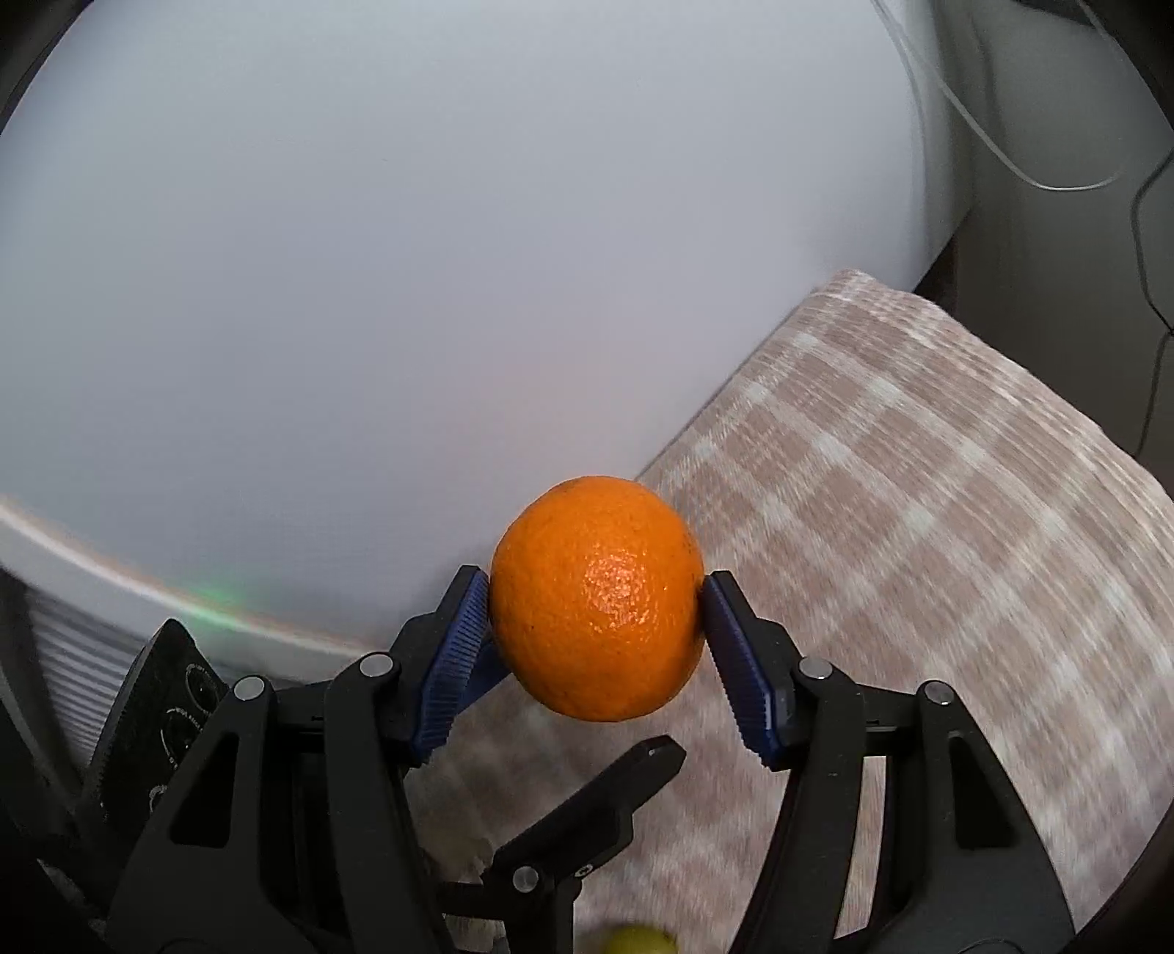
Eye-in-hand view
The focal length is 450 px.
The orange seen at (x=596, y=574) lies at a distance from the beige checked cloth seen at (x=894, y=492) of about 11.6cm.
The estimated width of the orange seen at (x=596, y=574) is 5.6cm.
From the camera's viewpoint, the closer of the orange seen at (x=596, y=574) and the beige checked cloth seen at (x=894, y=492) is the orange.
